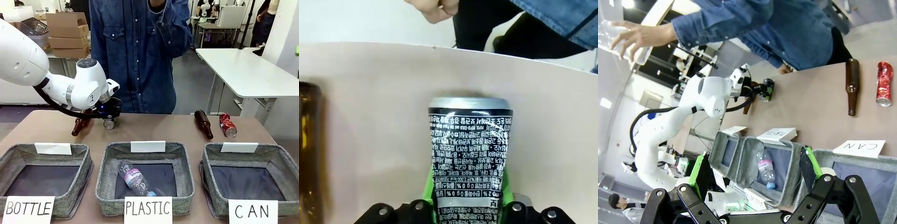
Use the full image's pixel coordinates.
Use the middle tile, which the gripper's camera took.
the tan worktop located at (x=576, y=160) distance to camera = 168 mm.
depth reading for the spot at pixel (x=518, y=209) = 101 mm.
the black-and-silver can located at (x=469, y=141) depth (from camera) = 116 mm.
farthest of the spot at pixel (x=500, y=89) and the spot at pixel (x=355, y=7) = The spot at pixel (x=355, y=7).
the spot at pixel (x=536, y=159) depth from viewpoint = 167 mm.
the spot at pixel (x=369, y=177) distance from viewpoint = 162 mm.
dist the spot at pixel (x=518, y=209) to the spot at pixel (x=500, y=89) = 89 mm.
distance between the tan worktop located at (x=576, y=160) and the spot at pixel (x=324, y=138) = 205 mm.
